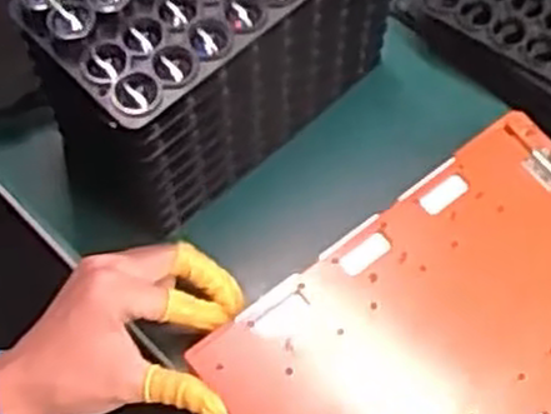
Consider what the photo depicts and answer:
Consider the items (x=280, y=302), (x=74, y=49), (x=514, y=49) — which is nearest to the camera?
(x=74, y=49)

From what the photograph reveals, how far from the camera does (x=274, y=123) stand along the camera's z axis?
60.0 cm

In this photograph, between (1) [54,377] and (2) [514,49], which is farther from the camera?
(2) [514,49]

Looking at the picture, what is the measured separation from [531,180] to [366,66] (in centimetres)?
13.7

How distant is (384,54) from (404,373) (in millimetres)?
226

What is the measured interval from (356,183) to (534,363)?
16.4 centimetres

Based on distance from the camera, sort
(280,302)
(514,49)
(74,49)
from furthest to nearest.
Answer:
(514,49)
(280,302)
(74,49)

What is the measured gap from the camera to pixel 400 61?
64.4cm

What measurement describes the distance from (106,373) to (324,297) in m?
0.13

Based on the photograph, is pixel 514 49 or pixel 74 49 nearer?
pixel 74 49

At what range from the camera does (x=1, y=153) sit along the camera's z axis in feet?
2.04

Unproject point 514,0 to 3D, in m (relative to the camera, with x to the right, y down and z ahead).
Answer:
(0.151, -0.130, 0.618)

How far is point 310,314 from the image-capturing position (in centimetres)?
53.6

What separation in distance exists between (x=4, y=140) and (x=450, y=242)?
292 millimetres

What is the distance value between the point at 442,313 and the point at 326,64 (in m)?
0.17

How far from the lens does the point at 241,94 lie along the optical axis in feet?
1.76

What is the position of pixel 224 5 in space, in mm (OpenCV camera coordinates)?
(-26, -103, 508)

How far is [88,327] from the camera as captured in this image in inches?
20.88

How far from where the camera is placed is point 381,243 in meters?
0.55

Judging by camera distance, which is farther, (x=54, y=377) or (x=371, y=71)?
(x=371, y=71)

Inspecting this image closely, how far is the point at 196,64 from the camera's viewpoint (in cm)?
48.8

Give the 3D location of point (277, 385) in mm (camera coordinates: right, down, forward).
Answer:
(1, 96, 521)

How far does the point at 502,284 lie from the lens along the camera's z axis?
0.54 m
